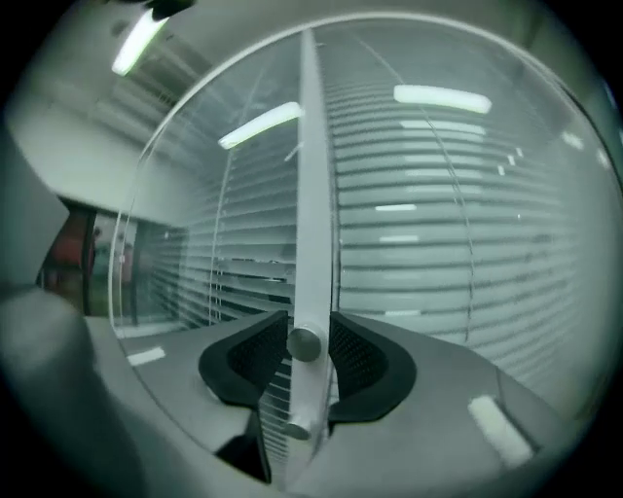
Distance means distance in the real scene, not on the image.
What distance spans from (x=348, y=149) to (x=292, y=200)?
9.3 cm

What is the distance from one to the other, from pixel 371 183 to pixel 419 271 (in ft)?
0.327

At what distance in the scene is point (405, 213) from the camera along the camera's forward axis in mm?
126

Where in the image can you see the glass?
(444,98)

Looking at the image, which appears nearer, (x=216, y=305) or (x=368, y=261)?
(x=368, y=261)

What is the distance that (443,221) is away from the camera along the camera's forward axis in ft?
0.369

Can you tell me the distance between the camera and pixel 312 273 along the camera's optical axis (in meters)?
0.123

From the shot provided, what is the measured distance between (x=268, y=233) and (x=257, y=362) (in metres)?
0.138

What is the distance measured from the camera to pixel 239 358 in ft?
0.205

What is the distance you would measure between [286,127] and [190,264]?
0.299m

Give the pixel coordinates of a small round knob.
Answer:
(305, 342)

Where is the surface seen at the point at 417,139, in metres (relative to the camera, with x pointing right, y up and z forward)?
(0.121, 0.125, 0.127)

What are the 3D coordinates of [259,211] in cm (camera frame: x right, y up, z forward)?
(-7.1, 4.7, 18.8)

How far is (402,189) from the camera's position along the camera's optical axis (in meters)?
0.129

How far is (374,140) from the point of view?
0.480 feet

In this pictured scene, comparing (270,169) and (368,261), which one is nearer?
(368,261)

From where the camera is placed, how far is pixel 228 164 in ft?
0.757

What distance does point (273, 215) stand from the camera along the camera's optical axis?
0.180 meters

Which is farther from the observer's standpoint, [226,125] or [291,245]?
[226,125]
